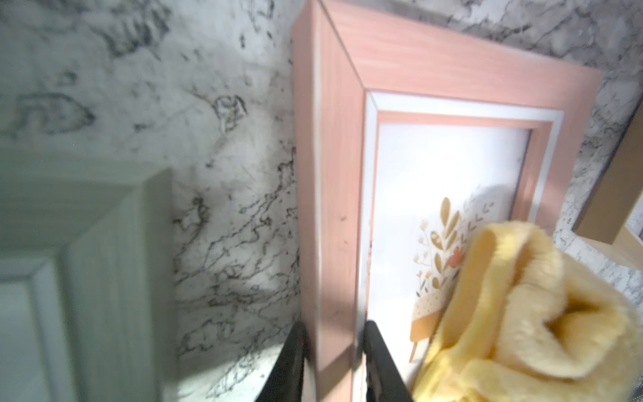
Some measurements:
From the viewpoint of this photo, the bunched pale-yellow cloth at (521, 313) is 0.090 metres away.
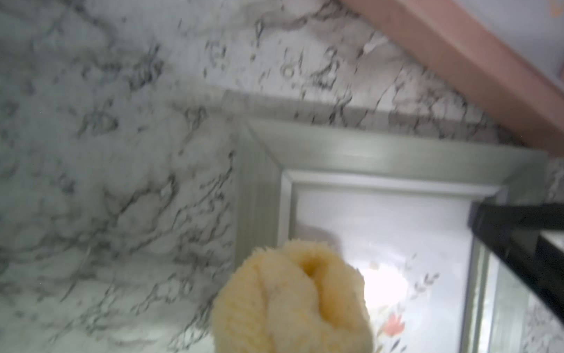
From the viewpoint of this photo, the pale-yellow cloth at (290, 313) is 0.063 metres away.
